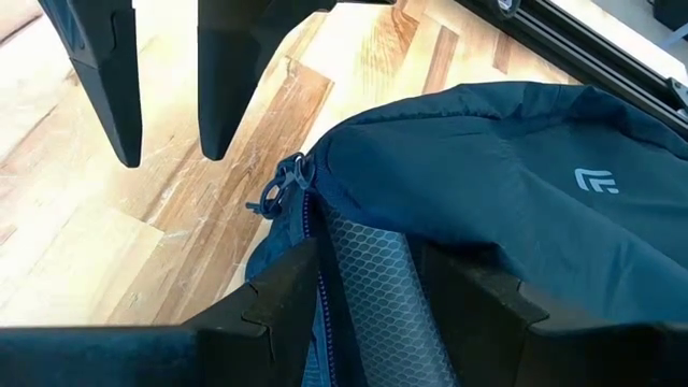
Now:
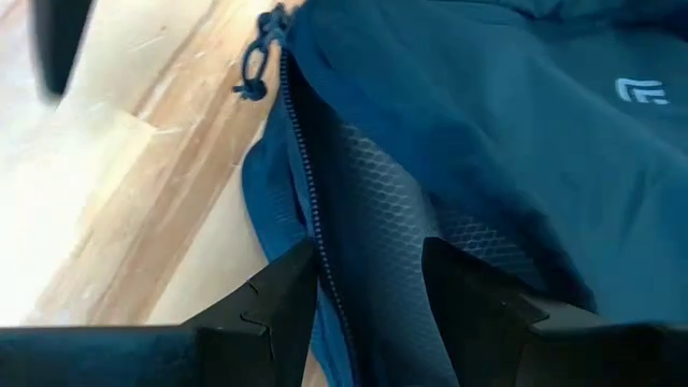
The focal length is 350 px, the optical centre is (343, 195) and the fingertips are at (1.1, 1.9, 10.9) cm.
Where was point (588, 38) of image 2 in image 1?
[546, 133]
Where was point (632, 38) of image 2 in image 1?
[582, 132]
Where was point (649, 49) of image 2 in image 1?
[597, 142]
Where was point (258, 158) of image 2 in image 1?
[260, 258]
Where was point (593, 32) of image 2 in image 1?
[550, 128]
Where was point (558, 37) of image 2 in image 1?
[521, 130]
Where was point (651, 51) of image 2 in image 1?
[599, 143]
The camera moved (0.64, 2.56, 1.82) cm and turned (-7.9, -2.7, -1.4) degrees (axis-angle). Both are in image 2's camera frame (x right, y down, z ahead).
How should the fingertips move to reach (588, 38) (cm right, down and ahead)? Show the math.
Match in image 1: (546, 133)
Lens distortion: small
With the camera's turn undone = (546, 133) rotated by (7.9, 2.7, 1.4) degrees = (578, 85)
Parallax in y = 85 - 38 = 47 px
Pixels from centre = 85 - 195 = -110 px
Depth = (focal length · move down - pixels from centre · move ahead) / parallax = (350 · 2.56 - (-110) · 1.82) / 47 = (896 - (-200.2)) / 47 = 1096.2 / 47 = 23.3 cm
Right of the camera ≈ 16.6 cm
Down from the camera ≈ -10.6 cm
Offset = (right, down, depth) - fingertips = (16.6, -10.6, 23.3) - (1.1, 1.9, 10.9) = (15.5, -12.5, 12.4) cm
Is that point where the fingertips would close? no
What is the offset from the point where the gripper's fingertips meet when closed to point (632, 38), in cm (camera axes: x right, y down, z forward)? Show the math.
Match in image 1: (582, 132)
Lens distortion: small
With the camera's turn undone = (582, 132) rotated by (7.9, 2.7, 1.4) degrees = (618, 84)
Parallax in y = 84 - 38 = 46 px
Pixels from centre = 84 - 195 = -111 px
Depth = (focal length · move down - pixels from centre · move ahead) / parallax = (350 · 2.56 - (-111) · 1.82) / 46 = (896 - (-202.02)) / 46 = 1098.02 / 46 = 23.9 cm
Right of the camera ≈ 20.1 cm
Down from the camera ≈ -10.9 cm
Offset = (right, down, depth) - fingertips = (20.1, -10.9, 23.9) - (1.1, 1.9, 10.9) = (19.0, -12.8, 13.0) cm
Is that point where the fingertips would close? no
